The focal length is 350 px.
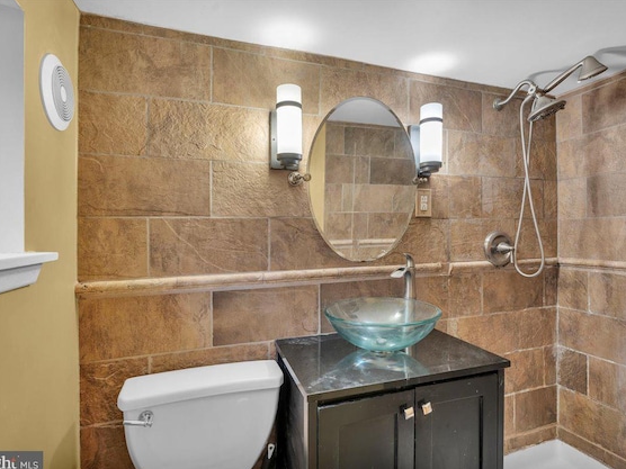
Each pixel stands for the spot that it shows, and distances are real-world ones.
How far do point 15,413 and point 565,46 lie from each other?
2.40m

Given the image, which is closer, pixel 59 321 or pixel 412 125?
pixel 59 321

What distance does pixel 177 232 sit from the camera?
1.48 metres

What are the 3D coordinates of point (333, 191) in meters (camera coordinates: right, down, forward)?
(0.10, -0.20, 1.66)

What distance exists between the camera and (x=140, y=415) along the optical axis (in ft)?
3.95

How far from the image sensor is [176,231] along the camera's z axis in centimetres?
148

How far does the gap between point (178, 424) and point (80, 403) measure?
1.47 feet

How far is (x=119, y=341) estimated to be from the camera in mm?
1416

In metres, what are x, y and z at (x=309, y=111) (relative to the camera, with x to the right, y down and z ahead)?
(-0.02, -0.57, 1.65)

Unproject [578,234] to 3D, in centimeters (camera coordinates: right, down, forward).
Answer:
(156, 0, 203)

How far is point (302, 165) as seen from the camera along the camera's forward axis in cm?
164

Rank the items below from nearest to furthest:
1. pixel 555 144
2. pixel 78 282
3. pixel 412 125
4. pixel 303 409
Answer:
1. pixel 303 409
2. pixel 78 282
3. pixel 412 125
4. pixel 555 144

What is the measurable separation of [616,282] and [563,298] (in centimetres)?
31

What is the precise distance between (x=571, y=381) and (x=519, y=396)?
34cm

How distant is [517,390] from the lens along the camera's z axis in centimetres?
201

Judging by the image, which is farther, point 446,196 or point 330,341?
point 446,196

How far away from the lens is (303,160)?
164 cm

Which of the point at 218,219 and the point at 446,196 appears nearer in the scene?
the point at 218,219

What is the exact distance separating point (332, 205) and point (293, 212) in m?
0.19

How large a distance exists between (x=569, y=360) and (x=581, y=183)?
1053 mm

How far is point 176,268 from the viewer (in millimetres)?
1475

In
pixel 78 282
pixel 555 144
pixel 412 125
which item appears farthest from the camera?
pixel 555 144

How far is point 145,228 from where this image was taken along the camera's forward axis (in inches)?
57.0
